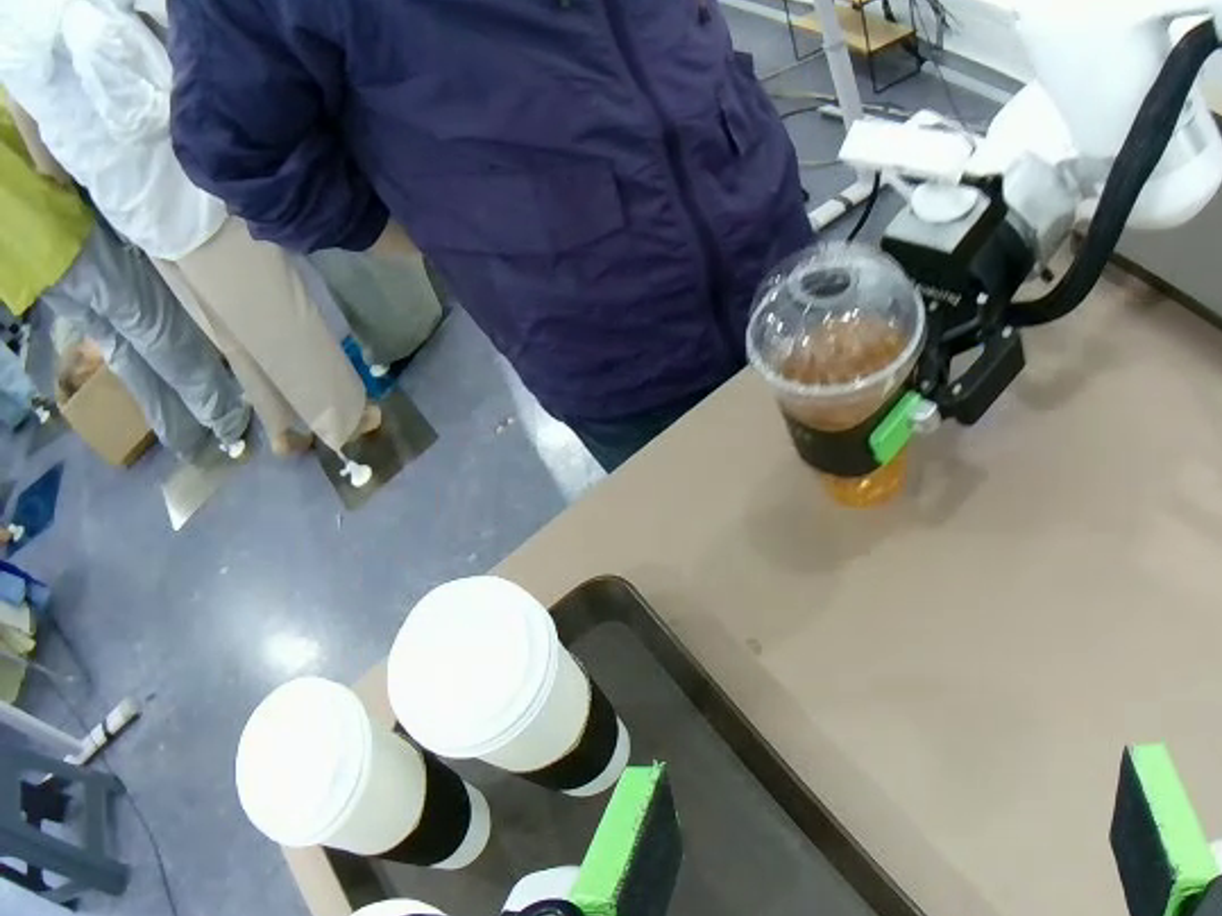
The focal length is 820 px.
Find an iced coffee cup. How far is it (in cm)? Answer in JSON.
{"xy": [839, 320], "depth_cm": 40.8}
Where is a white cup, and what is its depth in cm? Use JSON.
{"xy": [486, 688], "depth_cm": 36.7}
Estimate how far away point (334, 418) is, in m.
1.86
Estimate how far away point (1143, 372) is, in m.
0.57
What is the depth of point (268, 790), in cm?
35.9
